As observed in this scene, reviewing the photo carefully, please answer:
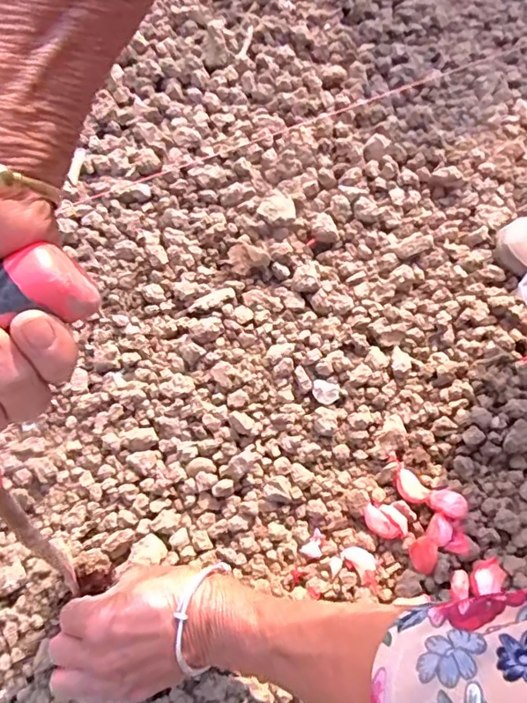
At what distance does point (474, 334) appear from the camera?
1.569 ft

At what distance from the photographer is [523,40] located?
2.163ft

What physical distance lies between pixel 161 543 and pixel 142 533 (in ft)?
0.061

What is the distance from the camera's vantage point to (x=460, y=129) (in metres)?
0.595

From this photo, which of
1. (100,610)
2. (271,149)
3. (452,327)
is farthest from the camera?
(271,149)

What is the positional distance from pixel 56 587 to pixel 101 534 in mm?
53

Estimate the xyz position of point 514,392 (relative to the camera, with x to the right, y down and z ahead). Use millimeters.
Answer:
(213, 35, 449)

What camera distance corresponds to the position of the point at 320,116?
593 mm

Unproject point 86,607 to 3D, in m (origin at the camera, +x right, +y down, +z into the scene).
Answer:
(-0.110, 0.159, 0.328)

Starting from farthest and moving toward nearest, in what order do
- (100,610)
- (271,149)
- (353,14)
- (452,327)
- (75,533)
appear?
(353,14), (271,149), (452,327), (75,533), (100,610)

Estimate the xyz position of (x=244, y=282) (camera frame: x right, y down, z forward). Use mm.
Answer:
(-18, -66, 505)

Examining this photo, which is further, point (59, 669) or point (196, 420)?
point (196, 420)

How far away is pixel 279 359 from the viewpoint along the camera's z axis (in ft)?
1.519

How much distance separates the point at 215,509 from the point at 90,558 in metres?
0.100

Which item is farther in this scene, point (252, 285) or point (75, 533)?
point (252, 285)

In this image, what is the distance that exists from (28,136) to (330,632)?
0.253 m

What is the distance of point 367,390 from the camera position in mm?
461

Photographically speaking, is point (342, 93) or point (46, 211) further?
point (342, 93)

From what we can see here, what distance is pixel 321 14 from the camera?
2.221ft

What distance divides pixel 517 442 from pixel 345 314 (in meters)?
0.181

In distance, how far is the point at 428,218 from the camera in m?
0.546

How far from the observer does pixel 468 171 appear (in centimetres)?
56.0

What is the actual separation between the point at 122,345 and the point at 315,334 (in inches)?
6.86
